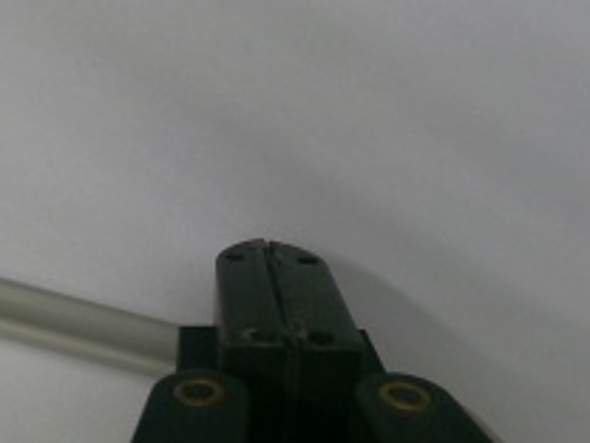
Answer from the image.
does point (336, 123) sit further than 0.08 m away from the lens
yes
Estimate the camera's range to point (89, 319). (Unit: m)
0.110
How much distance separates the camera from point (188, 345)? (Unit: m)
0.088
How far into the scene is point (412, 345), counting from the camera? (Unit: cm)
11.9
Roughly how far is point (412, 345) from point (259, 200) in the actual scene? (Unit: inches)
1.6
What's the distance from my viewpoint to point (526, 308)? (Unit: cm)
12.5
